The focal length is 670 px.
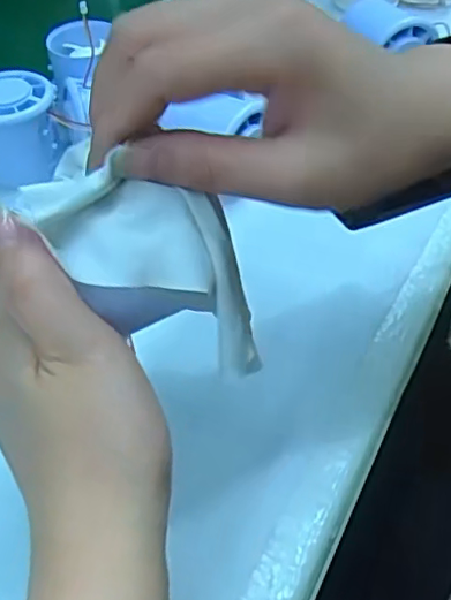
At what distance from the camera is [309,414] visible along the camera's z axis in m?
0.32

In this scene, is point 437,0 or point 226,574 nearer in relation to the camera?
point 226,574

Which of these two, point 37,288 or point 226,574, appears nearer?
point 37,288

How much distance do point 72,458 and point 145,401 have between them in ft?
0.08

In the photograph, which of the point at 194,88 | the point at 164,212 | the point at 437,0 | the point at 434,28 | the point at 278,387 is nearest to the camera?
the point at 194,88

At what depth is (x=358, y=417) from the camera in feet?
1.06

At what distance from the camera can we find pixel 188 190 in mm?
197

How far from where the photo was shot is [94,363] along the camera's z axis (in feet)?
0.60

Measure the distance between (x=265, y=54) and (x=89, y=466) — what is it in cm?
12.0

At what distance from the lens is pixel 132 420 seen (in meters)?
0.18

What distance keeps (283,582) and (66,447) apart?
0.423ft

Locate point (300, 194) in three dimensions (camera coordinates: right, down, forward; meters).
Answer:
(0.022, -0.031, 0.192)

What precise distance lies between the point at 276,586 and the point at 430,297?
0.567ft

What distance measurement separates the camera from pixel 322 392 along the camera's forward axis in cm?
32.7

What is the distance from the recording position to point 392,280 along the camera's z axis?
0.36 metres

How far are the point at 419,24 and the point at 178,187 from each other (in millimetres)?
330

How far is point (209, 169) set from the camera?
0.620ft

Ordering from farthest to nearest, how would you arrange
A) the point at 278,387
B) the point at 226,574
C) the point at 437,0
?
the point at 437,0
the point at 278,387
the point at 226,574

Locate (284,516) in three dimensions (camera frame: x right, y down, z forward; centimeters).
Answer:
(2.4, 8.8, 28.4)

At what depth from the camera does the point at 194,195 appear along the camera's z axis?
0.650 ft

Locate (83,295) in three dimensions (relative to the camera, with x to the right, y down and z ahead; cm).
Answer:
(-4.2, -0.1, 19.4)

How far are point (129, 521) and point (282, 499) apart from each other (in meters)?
0.12

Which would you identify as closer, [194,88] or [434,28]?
[194,88]
